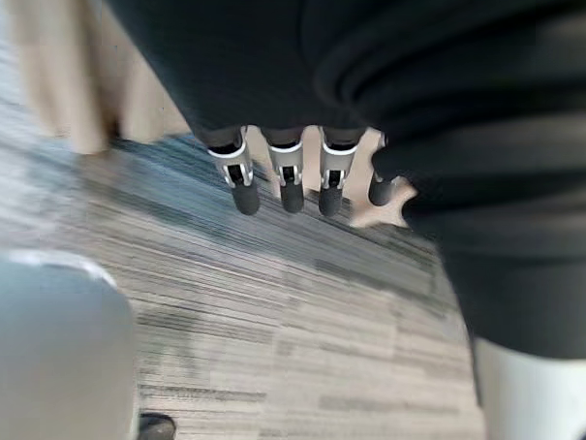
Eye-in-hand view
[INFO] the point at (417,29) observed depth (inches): 2.0
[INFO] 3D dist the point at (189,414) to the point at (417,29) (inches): 26.8
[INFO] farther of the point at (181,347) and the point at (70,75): point at (181,347)
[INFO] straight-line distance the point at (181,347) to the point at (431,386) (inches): 30.2
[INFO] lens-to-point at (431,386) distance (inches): 34.8
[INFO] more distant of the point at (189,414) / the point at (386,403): point at (386,403)
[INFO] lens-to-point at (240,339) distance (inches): 23.4
